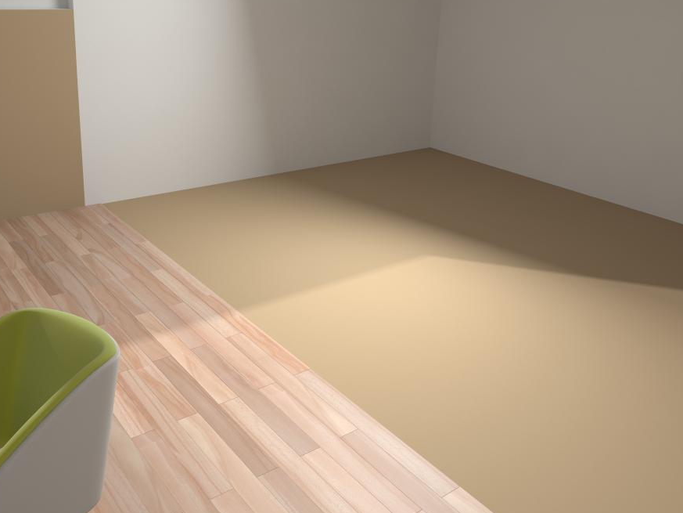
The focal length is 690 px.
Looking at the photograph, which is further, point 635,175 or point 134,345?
point 635,175

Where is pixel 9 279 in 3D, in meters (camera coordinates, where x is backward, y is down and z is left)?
(-3.60, 0.12, 1.71)

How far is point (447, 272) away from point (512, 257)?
1.65 feet

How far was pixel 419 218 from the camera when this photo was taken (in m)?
4.72

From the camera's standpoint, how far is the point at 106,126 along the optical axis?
455 centimetres

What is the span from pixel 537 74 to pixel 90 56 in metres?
3.40

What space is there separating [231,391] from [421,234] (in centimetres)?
200

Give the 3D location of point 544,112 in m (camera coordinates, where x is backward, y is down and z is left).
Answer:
(-5.46, -1.16, -1.64)

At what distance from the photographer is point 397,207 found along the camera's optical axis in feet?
16.1

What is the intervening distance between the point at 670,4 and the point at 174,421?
4086 mm

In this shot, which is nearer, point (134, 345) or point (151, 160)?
point (134, 345)

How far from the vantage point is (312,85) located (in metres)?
5.47

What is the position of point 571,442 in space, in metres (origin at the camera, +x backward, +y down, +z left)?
(-2.59, 0.66, -0.82)

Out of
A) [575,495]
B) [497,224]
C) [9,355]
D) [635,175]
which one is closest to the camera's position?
[9,355]

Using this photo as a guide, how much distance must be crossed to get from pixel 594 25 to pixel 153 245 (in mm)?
3509

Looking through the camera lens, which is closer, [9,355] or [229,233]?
[9,355]

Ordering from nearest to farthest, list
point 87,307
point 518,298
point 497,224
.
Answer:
1. point 87,307
2. point 518,298
3. point 497,224

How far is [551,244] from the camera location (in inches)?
172

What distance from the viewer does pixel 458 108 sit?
6.17 metres

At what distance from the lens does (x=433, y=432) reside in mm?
2612

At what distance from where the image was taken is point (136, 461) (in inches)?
94.8

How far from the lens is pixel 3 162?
4.23 metres

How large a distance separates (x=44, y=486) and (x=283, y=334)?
1824 mm
